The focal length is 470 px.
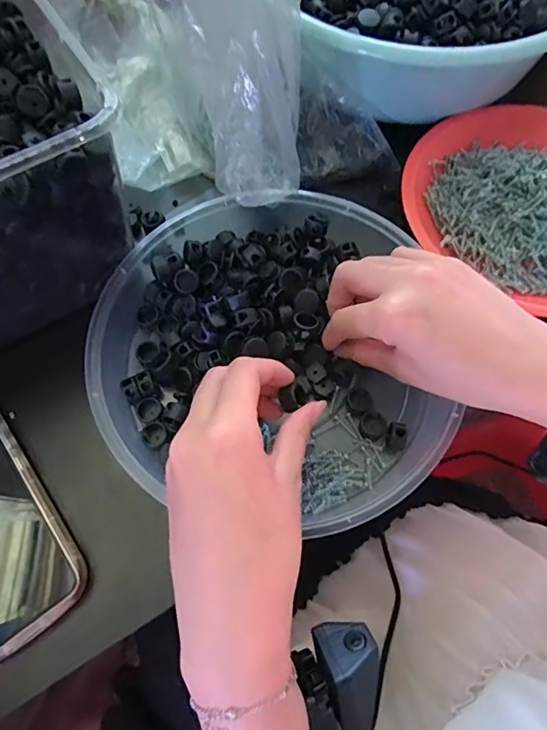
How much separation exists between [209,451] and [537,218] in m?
0.304

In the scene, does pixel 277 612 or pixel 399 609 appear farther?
pixel 399 609

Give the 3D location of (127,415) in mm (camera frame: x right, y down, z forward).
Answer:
(-93, 32, 298)

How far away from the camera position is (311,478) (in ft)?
0.935

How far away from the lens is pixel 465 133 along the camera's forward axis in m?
0.392

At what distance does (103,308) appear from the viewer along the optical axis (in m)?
0.303

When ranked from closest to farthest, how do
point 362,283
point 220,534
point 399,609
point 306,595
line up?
point 220,534
point 362,283
point 399,609
point 306,595

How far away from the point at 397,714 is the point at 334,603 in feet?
0.369

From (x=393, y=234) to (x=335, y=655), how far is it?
0.261 meters

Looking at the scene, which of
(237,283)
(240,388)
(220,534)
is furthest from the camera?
(237,283)

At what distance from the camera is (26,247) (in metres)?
0.262

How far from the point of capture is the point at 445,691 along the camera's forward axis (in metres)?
0.296

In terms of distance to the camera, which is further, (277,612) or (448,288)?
(448,288)

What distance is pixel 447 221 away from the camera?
359mm

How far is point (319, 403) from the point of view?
265 millimetres

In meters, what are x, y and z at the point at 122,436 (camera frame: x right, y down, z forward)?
(-0.091, 0.043, 0.279)

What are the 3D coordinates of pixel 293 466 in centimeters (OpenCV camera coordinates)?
(1.0, 5.1, 23.2)

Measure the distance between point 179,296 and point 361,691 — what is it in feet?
0.834

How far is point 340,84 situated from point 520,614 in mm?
415

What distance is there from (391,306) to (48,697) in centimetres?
70.0

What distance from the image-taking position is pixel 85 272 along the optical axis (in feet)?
1.019

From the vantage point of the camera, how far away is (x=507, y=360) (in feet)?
0.763

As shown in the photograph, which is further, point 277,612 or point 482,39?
point 482,39
